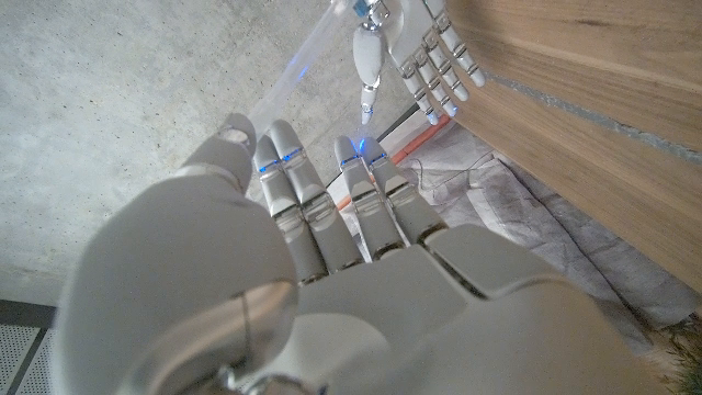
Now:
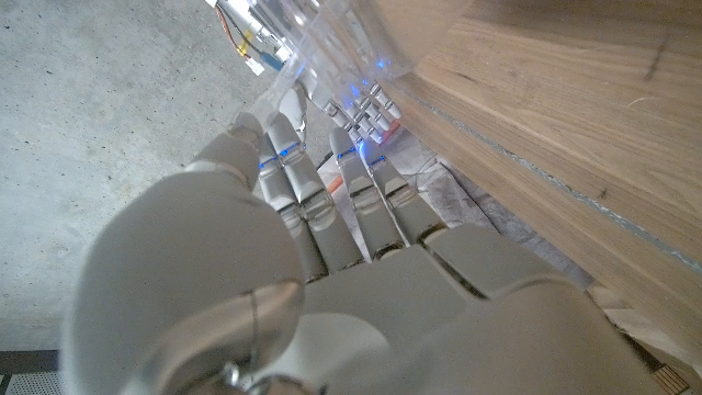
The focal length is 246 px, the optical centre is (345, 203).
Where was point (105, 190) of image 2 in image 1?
[153, 157]
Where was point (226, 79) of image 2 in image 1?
[279, 57]
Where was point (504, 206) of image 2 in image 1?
[578, 208]
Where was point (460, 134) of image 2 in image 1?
[544, 114]
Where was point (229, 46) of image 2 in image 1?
[286, 23]
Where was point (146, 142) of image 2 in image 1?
[196, 113]
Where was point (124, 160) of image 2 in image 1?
[174, 130]
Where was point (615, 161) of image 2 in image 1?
out of view
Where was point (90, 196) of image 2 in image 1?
[139, 162]
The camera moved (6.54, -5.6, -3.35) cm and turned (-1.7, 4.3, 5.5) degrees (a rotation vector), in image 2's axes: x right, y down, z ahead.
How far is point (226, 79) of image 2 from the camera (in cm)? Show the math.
Match in image 1: (279, 57)
Lens distortion: small, but non-square pixels can throw off triangulation
Depth by eye ≈ 71.9 cm
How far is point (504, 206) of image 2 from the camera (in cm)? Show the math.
Match in image 1: (578, 208)
Lens distortion: small
Corrected for the turn = (578, 208) rotated by (1.7, -4.3, -5.5) degrees = (545, 181)
Disparity in x = 545 − 504 = 41 px
Pixels from centre = 545 − 345 = 200 px
Depth = (focal length × move right − pixels from centre × move ahead) ÷ disparity = (246 × 6.54 − 200 × (-3.35)) ÷ 41 = (1608.84 − (-670)) ÷ 41 = 2278.84 ÷ 41 = 55.6 cm
